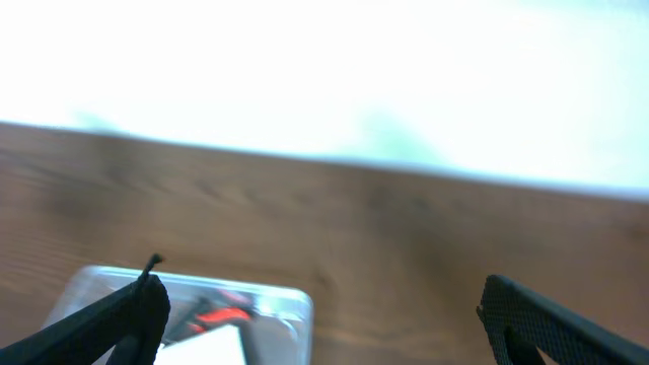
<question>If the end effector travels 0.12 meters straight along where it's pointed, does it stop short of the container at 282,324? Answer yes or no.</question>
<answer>Yes.</answer>
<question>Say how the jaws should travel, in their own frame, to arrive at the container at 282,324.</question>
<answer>Left by 0.061 meters, then down by 0.332 meters, then forward by 0.288 meters.</answer>
